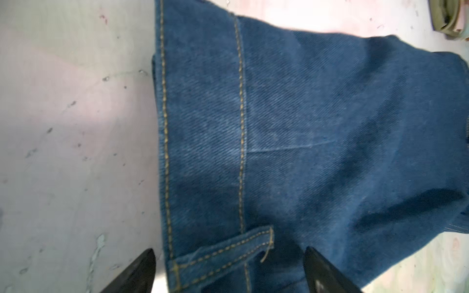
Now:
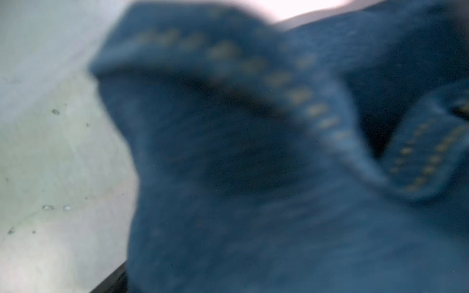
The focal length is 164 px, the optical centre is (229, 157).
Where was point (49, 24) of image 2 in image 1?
out of view
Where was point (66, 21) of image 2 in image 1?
out of view
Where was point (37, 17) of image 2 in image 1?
out of view
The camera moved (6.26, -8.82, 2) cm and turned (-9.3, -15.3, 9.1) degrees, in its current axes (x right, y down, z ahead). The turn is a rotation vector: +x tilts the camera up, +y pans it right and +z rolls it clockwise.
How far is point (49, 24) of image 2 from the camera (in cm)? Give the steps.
In image 1: out of view, so can't triangulate
Depth ≈ 7.9 cm
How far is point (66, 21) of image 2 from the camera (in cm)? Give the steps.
In image 1: out of view, so can't triangulate
Depth ≈ 8.0 cm
